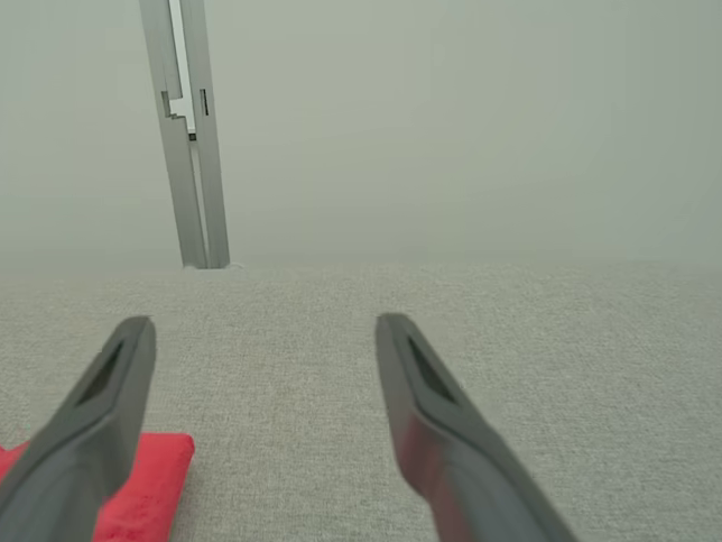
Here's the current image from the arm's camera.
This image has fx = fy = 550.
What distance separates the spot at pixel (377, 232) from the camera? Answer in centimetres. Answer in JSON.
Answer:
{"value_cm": 84.3}
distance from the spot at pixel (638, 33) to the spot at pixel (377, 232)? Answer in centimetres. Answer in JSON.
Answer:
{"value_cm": 39.8}
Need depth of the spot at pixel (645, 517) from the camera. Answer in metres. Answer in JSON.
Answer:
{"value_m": 0.275}
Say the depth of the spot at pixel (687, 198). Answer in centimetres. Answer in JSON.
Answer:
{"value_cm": 85.0}
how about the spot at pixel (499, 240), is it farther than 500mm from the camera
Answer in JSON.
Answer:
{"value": true}
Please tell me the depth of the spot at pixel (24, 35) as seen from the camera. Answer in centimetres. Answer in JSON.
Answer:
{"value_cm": 68.3}
